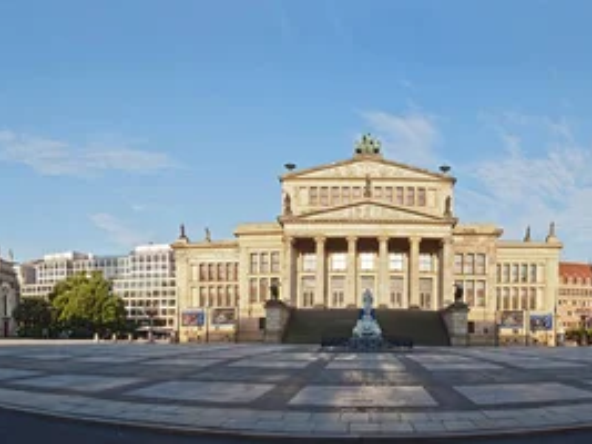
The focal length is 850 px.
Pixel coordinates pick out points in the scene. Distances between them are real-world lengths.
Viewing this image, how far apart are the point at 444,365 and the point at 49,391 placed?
18.1 metres

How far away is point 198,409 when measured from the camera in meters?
19.5

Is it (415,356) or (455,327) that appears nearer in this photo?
(415,356)

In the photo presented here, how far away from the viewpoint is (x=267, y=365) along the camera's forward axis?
35727mm

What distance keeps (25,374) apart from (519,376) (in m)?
17.4

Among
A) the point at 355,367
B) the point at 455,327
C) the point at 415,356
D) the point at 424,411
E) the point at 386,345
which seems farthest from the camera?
the point at 455,327

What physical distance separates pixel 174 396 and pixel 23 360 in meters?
20.5

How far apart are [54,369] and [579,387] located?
19601 mm

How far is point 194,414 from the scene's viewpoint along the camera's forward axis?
18.7 m

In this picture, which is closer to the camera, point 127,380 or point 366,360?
point 127,380

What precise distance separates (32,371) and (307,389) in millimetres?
12566

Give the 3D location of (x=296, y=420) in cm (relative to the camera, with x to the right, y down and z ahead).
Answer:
(2, 411, 1766)

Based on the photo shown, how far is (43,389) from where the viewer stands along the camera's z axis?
81.0ft

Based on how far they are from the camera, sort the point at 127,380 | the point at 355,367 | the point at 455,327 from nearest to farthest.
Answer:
the point at 127,380 < the point at 355,367 < the point at 455,327

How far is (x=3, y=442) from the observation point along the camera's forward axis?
50.1 ft

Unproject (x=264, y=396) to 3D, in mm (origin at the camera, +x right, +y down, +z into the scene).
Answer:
(-791, 4574, 22487)

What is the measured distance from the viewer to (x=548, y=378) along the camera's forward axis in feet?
92.3

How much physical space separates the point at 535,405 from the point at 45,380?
1573 cm

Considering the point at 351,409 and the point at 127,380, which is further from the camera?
the point at 127,380

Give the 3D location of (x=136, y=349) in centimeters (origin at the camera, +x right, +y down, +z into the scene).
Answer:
(-1040, 840, 5697)

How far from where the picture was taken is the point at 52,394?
76.7 ft

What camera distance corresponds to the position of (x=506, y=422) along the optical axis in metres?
17.1

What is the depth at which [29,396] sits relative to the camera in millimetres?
22820
